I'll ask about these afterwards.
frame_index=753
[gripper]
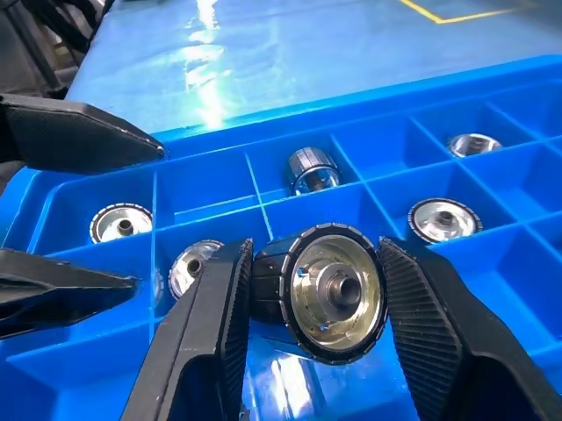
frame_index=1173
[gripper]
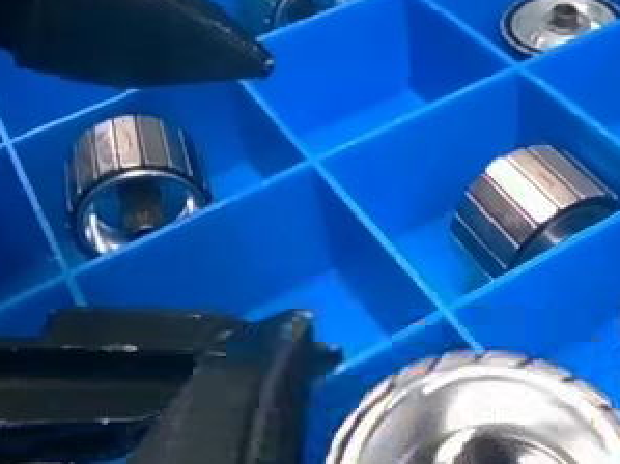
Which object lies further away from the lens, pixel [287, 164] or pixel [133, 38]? pixel [287, 164]
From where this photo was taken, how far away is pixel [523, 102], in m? roughly 0.202 m
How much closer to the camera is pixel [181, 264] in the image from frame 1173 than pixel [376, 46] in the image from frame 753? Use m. 0.224 m
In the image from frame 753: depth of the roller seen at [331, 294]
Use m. roughly 0.085 m
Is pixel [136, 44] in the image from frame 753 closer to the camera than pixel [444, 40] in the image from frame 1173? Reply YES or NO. NO
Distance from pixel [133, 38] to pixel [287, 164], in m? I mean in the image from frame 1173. roughly 0.049 m
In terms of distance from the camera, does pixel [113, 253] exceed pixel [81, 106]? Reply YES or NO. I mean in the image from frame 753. YES
